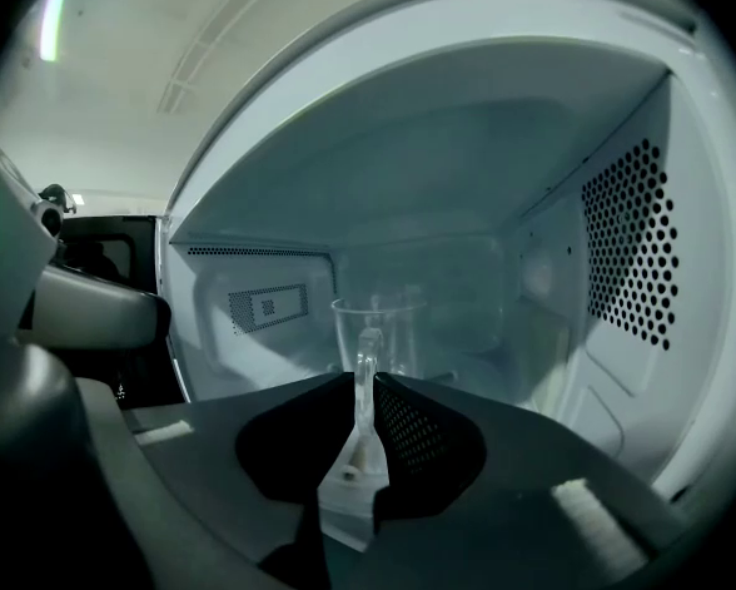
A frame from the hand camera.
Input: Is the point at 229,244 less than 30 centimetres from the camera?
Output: yes
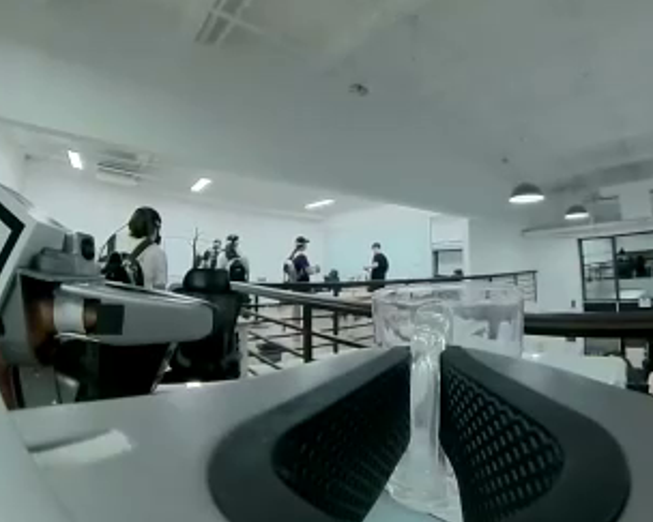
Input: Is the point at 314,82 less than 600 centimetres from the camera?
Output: yes
